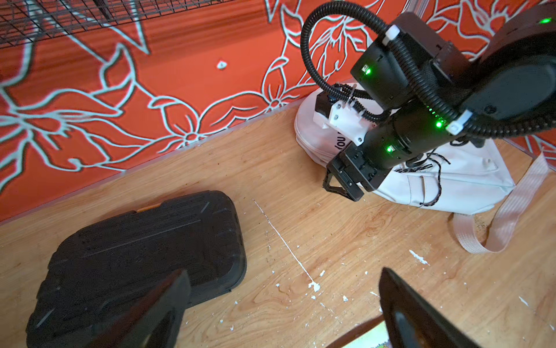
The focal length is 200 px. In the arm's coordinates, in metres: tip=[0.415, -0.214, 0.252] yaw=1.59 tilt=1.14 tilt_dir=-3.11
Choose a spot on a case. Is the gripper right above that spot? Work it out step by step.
Case: at (144, 250)
Spot straight below the gripper: (285, 315)
Offset right in the image ≈ -0.190 m
Offset up in the image ≈ 0.066 m
Image right, in the arm's axes = (cos(yaw), sin(yaw)) = (cos(1.59), sin(1.59)) = (-0.019, 1.000)
Image up, in the arm's axes = (-sin(yaw), cos(yaw)) = (-1.000, -0.019)
Move = offset right * image right + offset up * image up = -0.190 * (-0.019, 1.000) + 0.066 * (-1.000, -0.019) = (-0.062, -0.191) m
Goal = tip + move = (0.415, -0.214) + (-0.062, -0.191) = (0.353, -0.405) m
Length of the move = sqrt((-0.062)^2 + (-0.191)^2) = 0.201 m
Lined up (within 0.02 m)? 0.201 >= 0.02, so no
